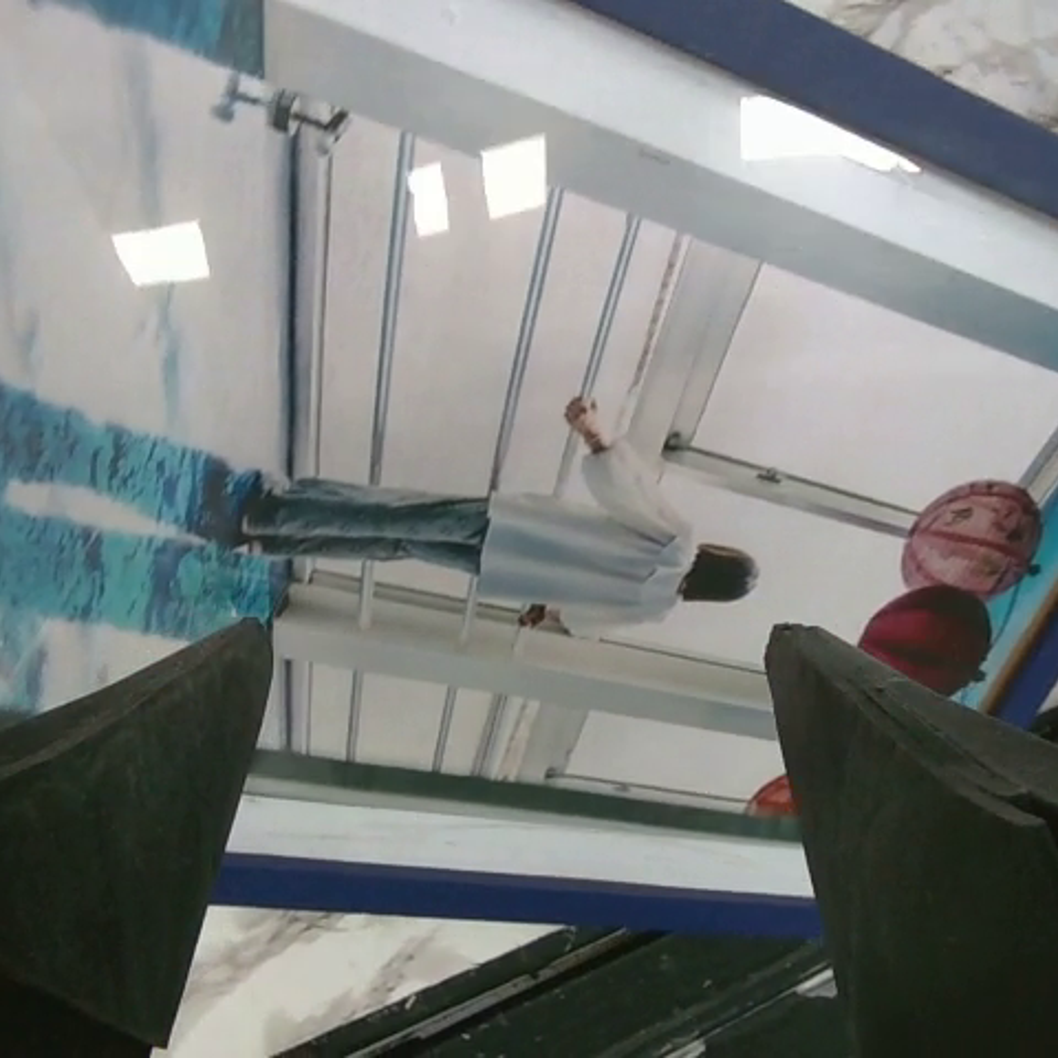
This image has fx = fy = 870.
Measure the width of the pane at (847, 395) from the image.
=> 0.061 metres
